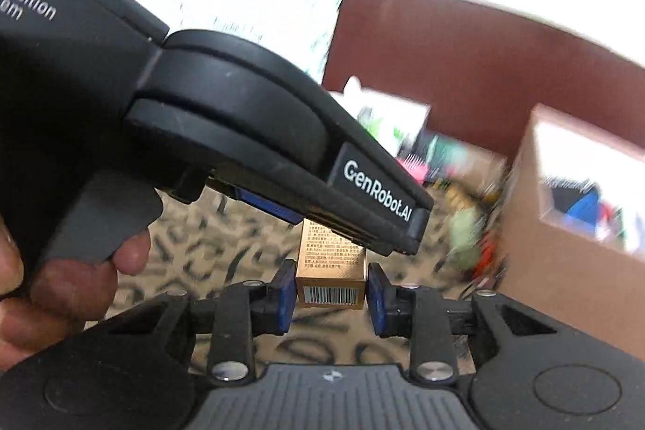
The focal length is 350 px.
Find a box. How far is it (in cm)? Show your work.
Pixel: (331, 266)
Opposite edges: (298, 263), (366, 266)
Apparent span = sqrt((366 - 298)**2 + (266 - 263)**2) = 68 px
Actual span ~ 2.5 cm
Depth = focal length * actual span / apparent span = 350 * 2.5 / 68 = 12.9 cm
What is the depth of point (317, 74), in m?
0.550
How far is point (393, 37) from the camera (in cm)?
45.7
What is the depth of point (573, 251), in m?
0.144
